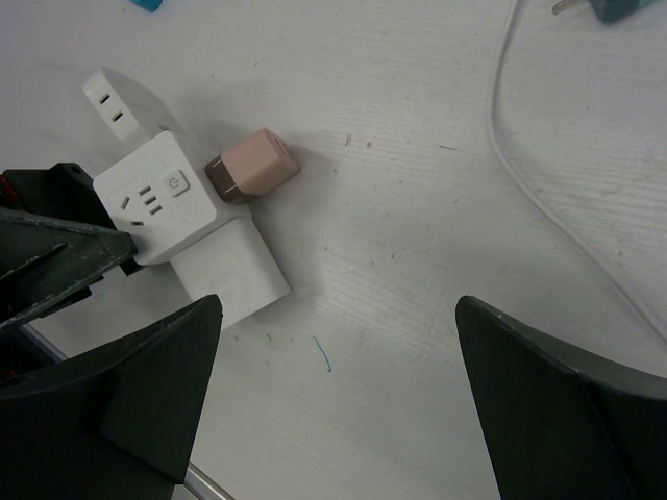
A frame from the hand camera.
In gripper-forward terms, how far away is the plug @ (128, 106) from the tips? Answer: 0.143 metres
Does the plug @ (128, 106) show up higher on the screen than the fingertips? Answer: yes
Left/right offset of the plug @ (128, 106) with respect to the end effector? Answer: 0.127 metres left
